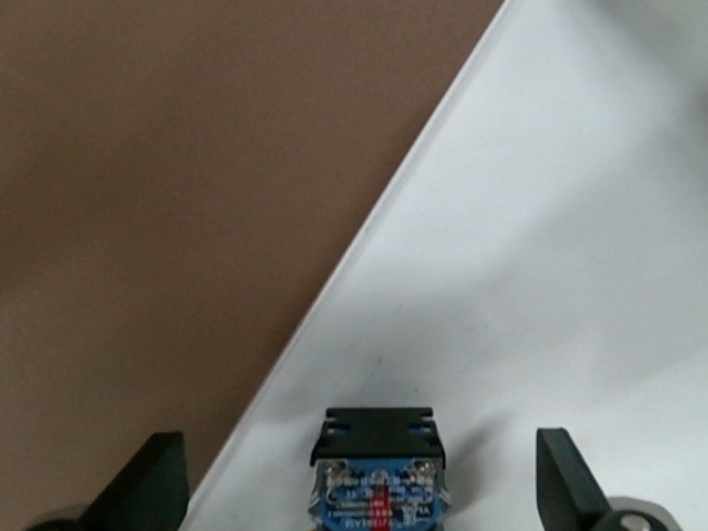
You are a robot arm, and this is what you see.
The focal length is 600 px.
Prompt: sideways + vertical offset from gripper axis to the button at pixel <377, 500>
I need it in m. Answer in a sentence.
Response: For the TCP to aim directly at the button at pixel <377, 500>, the required in-plane correction is 0.005 metres right and 0.014 metres down.

